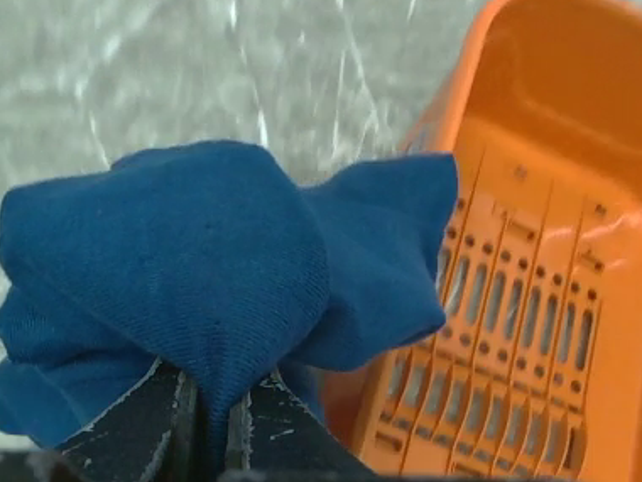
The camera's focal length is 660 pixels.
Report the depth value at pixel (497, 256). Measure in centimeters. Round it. 53
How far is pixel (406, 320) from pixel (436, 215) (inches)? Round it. 2
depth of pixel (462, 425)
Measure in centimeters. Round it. 47
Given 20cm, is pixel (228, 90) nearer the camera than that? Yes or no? No.
